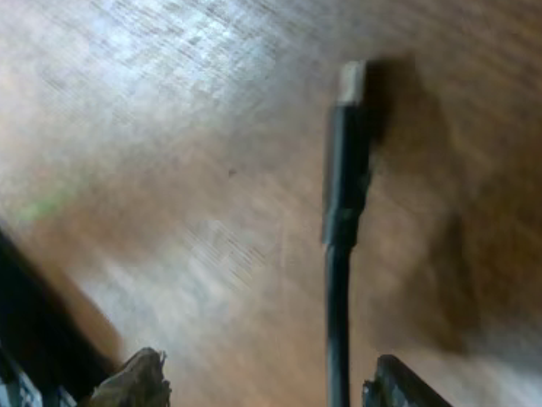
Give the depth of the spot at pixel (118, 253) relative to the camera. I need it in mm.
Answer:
172 millimetres.
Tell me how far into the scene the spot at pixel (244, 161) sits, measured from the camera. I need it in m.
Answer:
0.112 metres.
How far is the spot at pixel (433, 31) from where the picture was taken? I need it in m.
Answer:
0.073 metres.
